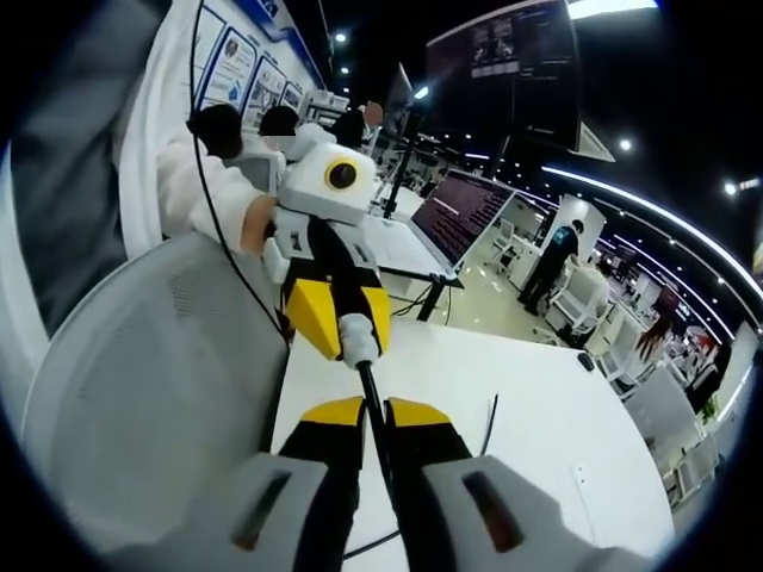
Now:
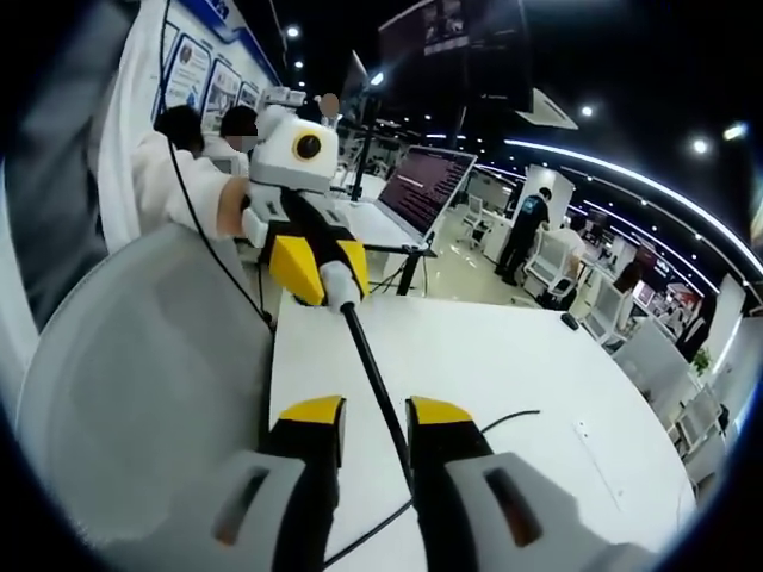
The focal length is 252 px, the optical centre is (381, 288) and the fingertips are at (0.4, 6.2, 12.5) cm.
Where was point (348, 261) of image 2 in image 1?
[370, 312]
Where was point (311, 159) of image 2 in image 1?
[344, 189]
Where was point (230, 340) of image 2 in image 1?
[246, 352]
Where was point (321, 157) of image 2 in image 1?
[355, 188]
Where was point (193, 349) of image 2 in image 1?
[207, 360]
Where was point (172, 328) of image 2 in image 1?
[189, 335]
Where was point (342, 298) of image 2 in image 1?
[359, 356]
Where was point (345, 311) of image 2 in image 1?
[360, 368]
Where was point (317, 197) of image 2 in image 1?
[347, 228]
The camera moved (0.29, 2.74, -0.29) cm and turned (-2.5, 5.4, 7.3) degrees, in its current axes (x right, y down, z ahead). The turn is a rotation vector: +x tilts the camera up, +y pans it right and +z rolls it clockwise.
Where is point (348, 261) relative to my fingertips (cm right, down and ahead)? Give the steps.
In image 1: (370, 312)
Lens distortion: small
With the camera's turn undone = (370, 312) rotated by (2.5, -5.4, -7.3) degrees = (349, 304)
Parallax in y = 304 - 261 = 43 px
Pixels from centre = 304 - 288 = 16 px
Depth = (focal length × move down - pixels from centre × move ahead) / parallax = (252 × 2.74 - 16 × (-0.29)) / 43 = (690.48 - (-4.64)) / 43 = 695.12 / 43 = 16.2 cm
Right of the camera = (x - centre x) × depth / focal length = (348 - 381) × 16.2 / 252 = -2.1 cm
Down from the camera = (y - centre y) × depth / focal length = (261 - 288) × 16.2 / 252 = -1.7 cm
From the fingertips = (right, down, depth) - fingertips = (-2.1, -1.7, 16.2) - (0.4, 6.2, 12.5) = (-2.5, -7.9, 3.7) cm
Between the fingers? no
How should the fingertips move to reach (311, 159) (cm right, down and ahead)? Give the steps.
In image 1: (344, 189)
Lens distortion: too large to triangulate
Estimated depth ≈ 19.8 cm
Right of the camera ≈ -6.2 cm
Down from the camera ≈ -11.6 cm
From the fingertips = (right, down, depth) - fingertips = (-6.2, -11.6, 19.8) - (0.4, 6.2, 12.5) = (-6.6, -17.8, 7.3) cm
Between the fingers? no
